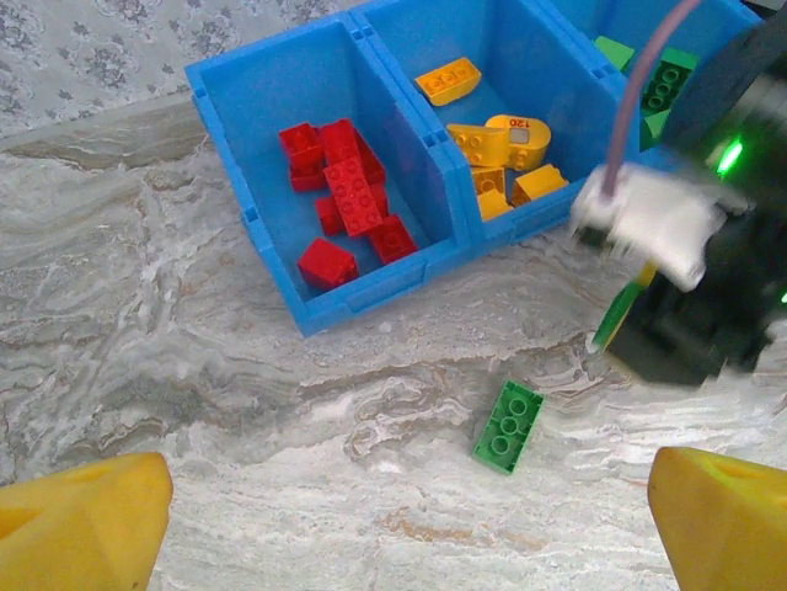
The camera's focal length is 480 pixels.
1. To line the hand up with the blue tray at 359,58, how far left or right, and how far up or down, in m? Round it. Count right and up as positive.
[-0.04, +0.08]
2. how much further does the gripper need to advance to be level with the blue tray at 359,58
(Unit: m) Round it.
0.40
3. How far ahead of your fingertips is the green lego at 504,437, counting only the way the gripper faces, in m? Round it.
0.21
4. State the distance between the gripper fingertips and the small red rectangular plastic brick at 326,265. (Unit: m) Round it.
0.33
5. State whether the green lego at 504,437 appears left or right of the gripper.
right
